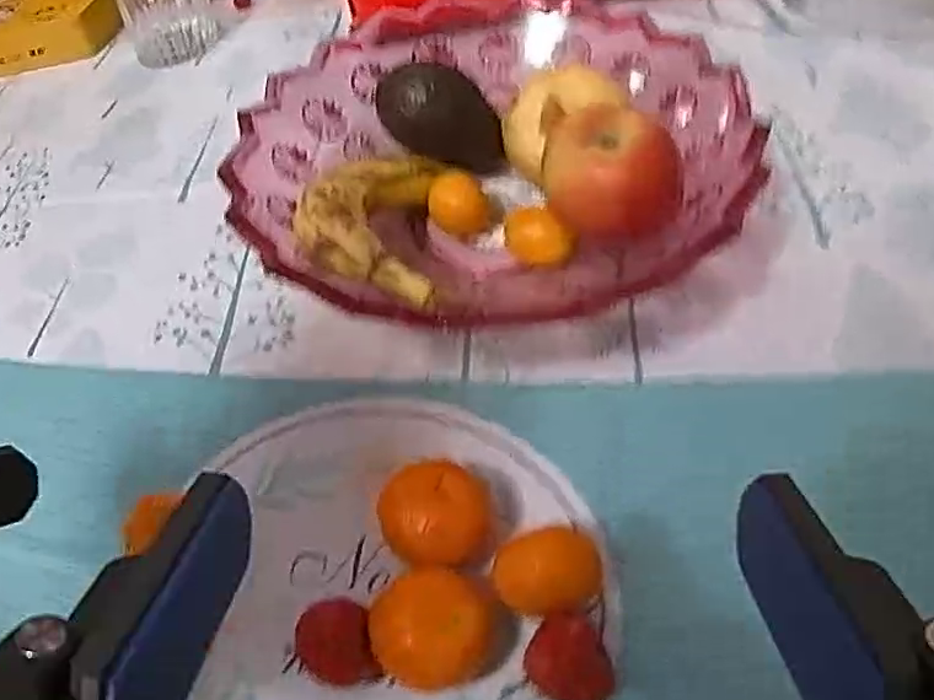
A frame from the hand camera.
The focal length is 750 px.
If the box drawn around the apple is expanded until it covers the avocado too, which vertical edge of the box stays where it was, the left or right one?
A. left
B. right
B.
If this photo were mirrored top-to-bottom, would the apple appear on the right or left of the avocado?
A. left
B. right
B.
